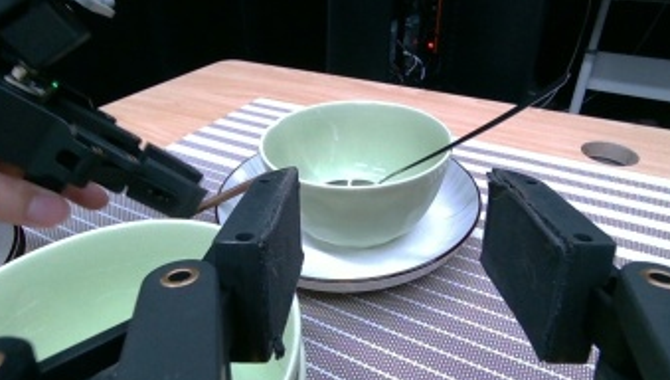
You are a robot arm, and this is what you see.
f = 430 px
What's the camera's distance to the point at (394, 36)? Give it in millimetres. Reply in plain English.
The depth is 1707 mm.
So how far is the point at (589, 367) from the point at (439, 97)? Give it in millimetres. Reply in plain English.
It's about 371 mm.
Depth to the point at (589, 367), please. Give it in millimetres. Reply in plain English.
208 mm or so.
does the point at (107, 238) exceed 90 mm in distance from the camera
Yes
What's the depth of the point at (479, 365) in this frame? Give it in millimetres. Reply in plain English.
214 mm or so.
Find the depth of the point at (356, 111). Give it in millimetres. Reply in plain English.
Roughly 322 mm from the viewpoint.
Quick one: the point at (253, 337) nearer the lens than the point at (439, 97)?
Yes
